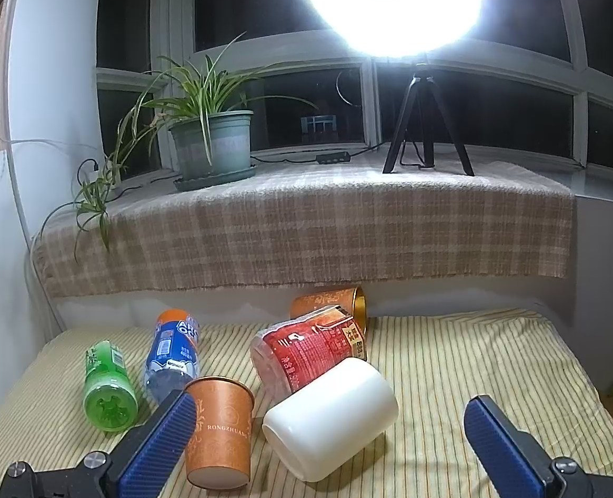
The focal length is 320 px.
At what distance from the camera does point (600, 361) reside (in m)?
0.438

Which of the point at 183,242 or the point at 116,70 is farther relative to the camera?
the point at 116,70

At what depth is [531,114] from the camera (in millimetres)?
970

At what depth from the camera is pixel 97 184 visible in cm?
39.2

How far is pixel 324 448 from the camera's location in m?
0.200

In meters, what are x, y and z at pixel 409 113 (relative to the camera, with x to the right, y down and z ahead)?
(0.140, -0.195, 0.413)

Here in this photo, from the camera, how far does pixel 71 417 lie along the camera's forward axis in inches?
11.48

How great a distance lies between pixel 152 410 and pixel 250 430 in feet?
0.493

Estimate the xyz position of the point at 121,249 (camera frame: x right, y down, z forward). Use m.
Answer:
(-0.292, -0.009, 0.451)

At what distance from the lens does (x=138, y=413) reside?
304mm

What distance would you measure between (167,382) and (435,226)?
36.3cm

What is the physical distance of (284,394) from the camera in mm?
276

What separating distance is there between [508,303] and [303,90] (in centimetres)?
98.5

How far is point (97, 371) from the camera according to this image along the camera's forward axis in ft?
0.959

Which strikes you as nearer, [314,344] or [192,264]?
[314,344]

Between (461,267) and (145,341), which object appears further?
(145,341)

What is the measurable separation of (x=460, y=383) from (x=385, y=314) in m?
0.162

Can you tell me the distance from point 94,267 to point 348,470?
1.620 feet

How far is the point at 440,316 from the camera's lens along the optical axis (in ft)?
1.353

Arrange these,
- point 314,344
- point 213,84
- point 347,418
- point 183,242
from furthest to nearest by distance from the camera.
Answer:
point 213,84 → point 183,242 → point 314,344 → point 347,418

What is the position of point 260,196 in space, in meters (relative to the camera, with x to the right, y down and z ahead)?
(-0.058, -0.066, 0.403)

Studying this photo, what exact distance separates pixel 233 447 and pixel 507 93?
4.420 feet

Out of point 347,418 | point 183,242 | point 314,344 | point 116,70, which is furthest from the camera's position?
point 116,70
